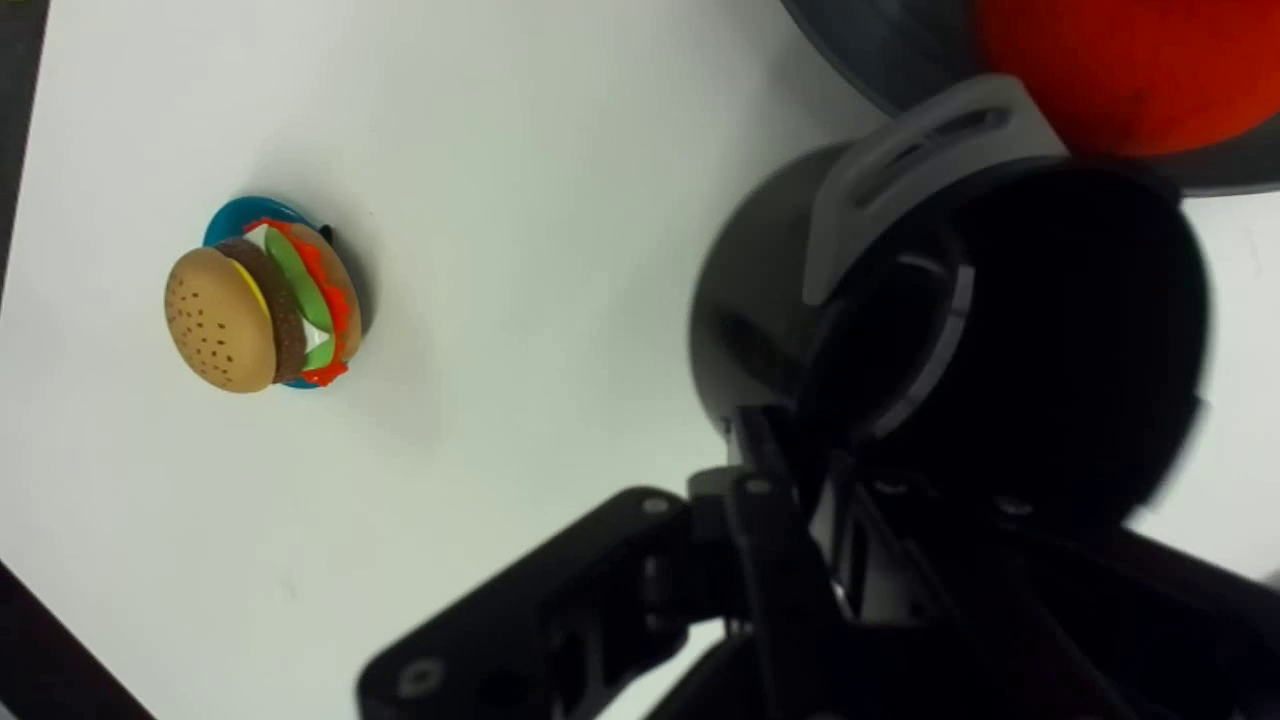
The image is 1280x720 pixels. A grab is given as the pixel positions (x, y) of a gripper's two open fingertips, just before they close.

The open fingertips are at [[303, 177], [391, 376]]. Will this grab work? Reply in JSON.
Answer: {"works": false, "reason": "misses"}

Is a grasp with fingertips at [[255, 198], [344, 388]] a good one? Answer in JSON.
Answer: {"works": false, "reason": "slips"}

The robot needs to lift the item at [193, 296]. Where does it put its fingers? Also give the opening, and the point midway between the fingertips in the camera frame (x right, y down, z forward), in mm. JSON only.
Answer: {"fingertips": [[225, 211], [309, 397]], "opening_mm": 87, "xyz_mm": [-164, -24, 323]}

